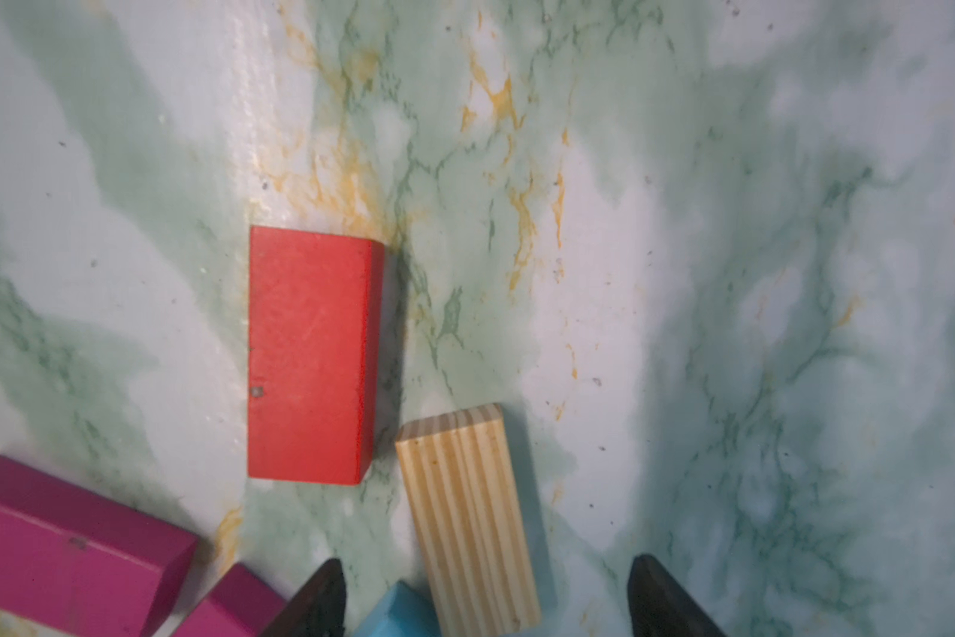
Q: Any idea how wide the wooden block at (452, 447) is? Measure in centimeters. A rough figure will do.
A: About 3 centimeters.
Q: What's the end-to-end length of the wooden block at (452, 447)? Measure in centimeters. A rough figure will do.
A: About 6 centimeters.
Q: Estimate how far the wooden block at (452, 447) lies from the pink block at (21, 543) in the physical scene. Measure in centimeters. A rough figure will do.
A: About 11 centimeters.
